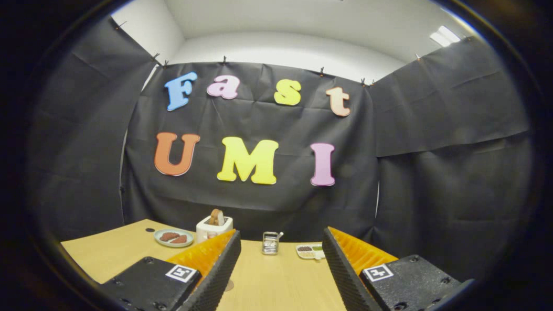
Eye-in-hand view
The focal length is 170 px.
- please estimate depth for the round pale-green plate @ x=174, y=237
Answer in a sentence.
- In camera coordinates, the round pale-green plate @ x=174, y=237 has a depth of 63.5 centimetres.
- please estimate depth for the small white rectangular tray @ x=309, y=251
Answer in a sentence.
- In camera coordinates, the small white rectangular tray @ x=309, y=251 has a depth of 65.3 centimetres.
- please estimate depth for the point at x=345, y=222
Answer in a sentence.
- In camera coordinates, the point at x=345, y=222 has a depth of 94.4 centimetres.
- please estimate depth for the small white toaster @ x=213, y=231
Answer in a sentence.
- In camera coordinates, the small white toaster @ x=213, y=231 has a depth of 55.7 centimetres.
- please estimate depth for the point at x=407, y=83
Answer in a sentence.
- In camera coordinates, the point at x=407, y=83 has a depth of 84.0 centimetres.
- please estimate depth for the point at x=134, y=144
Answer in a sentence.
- In camera coordinates, the point at x=134, y=144 has a depth of 97.6 centimetres.
